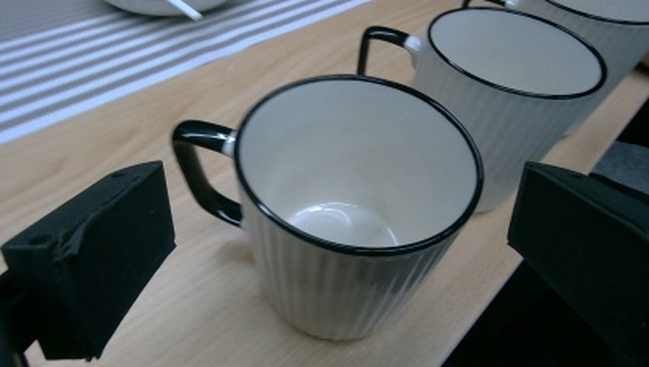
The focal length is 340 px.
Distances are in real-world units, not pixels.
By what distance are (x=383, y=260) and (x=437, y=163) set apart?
70 mm

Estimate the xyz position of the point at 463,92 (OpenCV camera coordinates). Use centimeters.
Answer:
(6.8, -4.5, 17.0)

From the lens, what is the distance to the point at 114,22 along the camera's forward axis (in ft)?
1.19

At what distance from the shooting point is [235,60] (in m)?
0.33

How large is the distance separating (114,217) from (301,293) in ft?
0.29

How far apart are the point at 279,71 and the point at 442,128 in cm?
20.5

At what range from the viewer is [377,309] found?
0.14m

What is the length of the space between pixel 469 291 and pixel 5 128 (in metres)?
0.34

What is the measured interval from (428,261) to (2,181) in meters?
0.27

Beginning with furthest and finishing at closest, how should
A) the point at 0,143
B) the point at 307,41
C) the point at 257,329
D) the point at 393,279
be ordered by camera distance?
the point at 307,41 > the point at 0,143 > the point at 257,329 > the point at 393,279

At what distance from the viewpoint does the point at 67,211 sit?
0.06 meters

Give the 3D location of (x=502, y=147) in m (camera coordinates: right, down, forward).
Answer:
(0.094, -0.019, 0.182)

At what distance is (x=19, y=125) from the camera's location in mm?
257

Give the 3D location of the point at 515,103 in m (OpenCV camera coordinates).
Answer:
(0.089, -0.037, 0.161)

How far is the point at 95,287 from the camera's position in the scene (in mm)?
61

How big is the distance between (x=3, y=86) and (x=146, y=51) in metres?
0.12

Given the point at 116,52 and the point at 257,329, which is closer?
the point at 257,329

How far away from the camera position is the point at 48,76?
0.973 feet

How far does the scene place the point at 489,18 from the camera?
0.20 metres

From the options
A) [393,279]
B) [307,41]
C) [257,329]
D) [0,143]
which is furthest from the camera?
[307,41]

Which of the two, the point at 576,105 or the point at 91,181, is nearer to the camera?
the point at 576,105

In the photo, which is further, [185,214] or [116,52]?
[116,52]

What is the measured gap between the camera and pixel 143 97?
28.5cm
